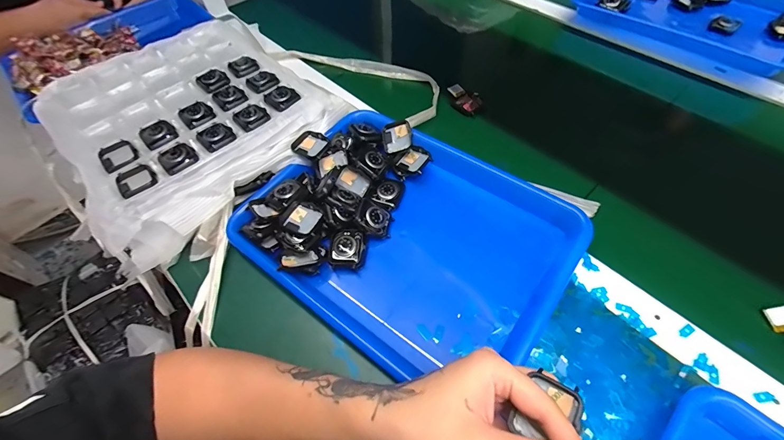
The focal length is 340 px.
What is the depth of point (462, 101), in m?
0.502
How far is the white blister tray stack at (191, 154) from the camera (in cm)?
48.3
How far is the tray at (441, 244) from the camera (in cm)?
37.8
